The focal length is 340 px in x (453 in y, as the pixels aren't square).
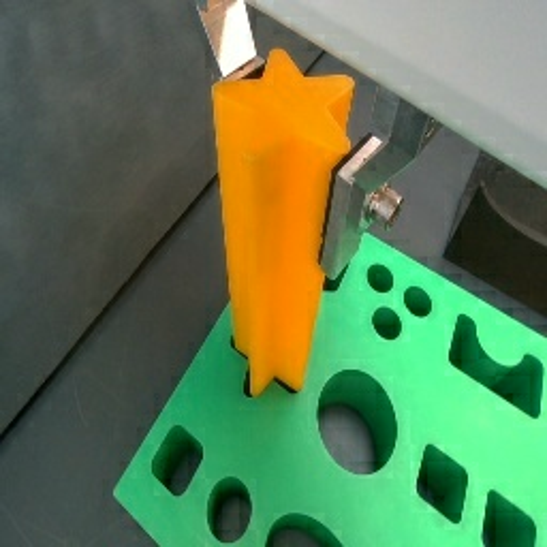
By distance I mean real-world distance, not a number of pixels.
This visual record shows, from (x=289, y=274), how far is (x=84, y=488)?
207 millimetres

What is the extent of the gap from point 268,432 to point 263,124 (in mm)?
153

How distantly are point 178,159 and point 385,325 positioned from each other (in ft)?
0.80

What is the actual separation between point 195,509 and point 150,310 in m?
0.16

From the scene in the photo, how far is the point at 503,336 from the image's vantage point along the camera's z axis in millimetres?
251

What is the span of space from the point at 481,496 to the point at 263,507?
0.435 ft

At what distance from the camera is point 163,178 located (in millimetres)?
345

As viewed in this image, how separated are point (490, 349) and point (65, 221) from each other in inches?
13.75

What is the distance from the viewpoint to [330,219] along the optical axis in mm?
125

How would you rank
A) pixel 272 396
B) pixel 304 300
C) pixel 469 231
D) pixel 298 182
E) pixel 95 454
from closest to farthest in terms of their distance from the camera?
pixel 298 182 → pixel 304 300 → pixel 272 396 → pixel 95 454 → pixel 469 231

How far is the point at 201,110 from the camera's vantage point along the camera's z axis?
0.38 m

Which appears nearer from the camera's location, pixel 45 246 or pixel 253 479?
pixel 253 479

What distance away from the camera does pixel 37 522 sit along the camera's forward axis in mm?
235

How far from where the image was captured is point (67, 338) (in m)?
0.28

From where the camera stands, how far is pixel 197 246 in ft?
1.14

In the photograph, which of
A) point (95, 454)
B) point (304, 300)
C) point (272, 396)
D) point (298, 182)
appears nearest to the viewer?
point (298, 182)

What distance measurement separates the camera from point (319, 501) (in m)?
0.20

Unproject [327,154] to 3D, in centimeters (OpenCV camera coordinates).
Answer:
(2.1, -3.1, 11.5)

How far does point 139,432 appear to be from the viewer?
0.26m

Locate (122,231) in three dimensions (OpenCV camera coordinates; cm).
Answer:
(-13.7, -3.1, 31.7)

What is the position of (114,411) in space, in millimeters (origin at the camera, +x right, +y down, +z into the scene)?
(-124, 83, 271)

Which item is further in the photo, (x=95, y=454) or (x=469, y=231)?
(x=469, y=231)

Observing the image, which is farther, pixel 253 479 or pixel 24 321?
pixel 24 321
